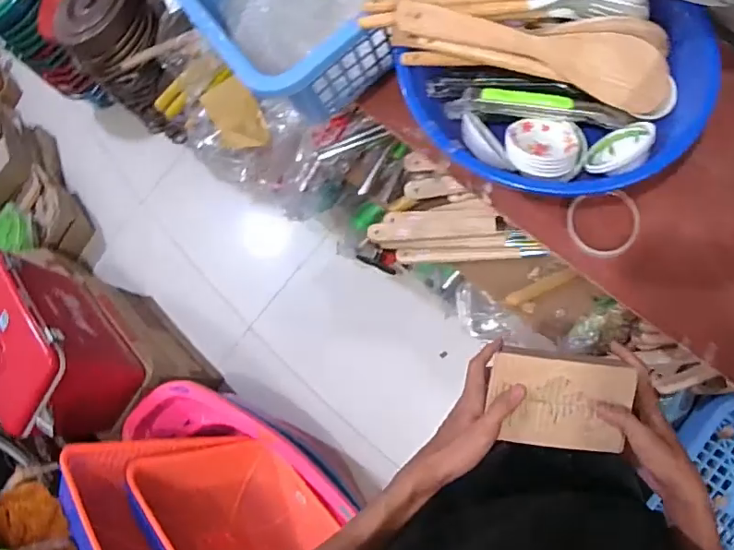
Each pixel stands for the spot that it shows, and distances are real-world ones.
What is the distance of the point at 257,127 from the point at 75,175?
4.141 feet

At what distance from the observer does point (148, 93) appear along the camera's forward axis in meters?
1.361

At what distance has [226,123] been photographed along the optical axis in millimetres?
1099

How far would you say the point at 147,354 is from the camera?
4.352 feet

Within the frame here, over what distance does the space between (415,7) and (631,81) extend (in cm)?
26.0

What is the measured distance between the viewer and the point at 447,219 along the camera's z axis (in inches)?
39.34

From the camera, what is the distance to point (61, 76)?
63.49 inches

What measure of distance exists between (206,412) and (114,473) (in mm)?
345

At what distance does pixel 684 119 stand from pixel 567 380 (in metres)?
0.302

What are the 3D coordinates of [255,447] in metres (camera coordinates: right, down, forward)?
(-0.287, 0.430, 1.351)

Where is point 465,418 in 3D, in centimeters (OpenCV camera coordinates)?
(8.4, 13.2, 50.4)

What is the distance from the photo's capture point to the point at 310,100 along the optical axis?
65.4cm

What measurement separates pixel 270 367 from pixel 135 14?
3.274ft

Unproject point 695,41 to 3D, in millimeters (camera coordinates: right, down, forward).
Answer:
(353, -248, 503)

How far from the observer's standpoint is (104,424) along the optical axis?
1223 mm

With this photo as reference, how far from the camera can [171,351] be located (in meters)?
1.451

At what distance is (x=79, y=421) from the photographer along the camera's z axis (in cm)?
113.1
